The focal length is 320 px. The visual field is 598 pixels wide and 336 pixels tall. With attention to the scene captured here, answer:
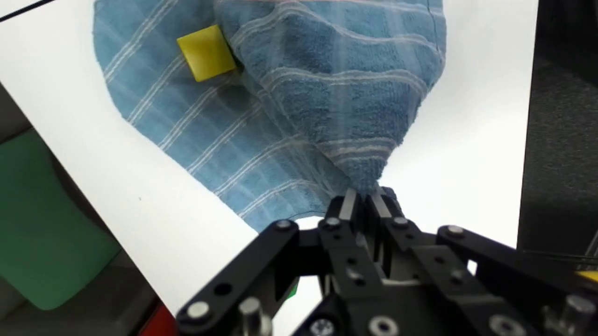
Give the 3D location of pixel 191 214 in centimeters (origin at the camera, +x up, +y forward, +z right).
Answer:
(-8.8, 59.5, -19.1)

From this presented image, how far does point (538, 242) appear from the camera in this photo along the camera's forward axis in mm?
1282

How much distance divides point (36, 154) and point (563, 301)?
1.152 meters

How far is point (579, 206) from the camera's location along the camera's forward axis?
1.182m

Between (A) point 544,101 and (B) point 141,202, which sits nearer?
(B) point 141,202

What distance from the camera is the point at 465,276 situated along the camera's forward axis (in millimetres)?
87

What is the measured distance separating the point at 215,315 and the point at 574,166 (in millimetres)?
1437

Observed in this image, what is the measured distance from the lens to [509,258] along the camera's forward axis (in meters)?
0.103

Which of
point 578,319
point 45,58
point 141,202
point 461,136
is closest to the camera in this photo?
point 578,319

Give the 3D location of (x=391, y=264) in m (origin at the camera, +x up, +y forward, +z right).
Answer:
(-0.037, 0.121, 0.037)

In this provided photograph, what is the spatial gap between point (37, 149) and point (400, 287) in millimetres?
1122

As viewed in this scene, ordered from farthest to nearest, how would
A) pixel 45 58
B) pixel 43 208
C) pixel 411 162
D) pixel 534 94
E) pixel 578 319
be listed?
pixel 534 94, pixel 43 208, pixel 45 58, pixel 411 162, pixel 578 319

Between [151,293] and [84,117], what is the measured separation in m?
0.913

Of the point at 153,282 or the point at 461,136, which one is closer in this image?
the point at 461,136

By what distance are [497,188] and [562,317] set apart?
40.3 centimetres

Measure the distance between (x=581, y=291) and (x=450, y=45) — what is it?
328 mm

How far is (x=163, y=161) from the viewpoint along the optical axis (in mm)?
537

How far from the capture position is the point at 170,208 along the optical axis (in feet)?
1.964

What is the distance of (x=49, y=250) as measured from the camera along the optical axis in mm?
942

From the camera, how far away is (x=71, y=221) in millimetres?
1014

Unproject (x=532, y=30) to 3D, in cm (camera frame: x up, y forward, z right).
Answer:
(14.2, 33.0, 24.6)

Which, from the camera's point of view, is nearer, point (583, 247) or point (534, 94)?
point (534, 94)

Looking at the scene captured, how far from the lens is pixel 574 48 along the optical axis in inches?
27.50
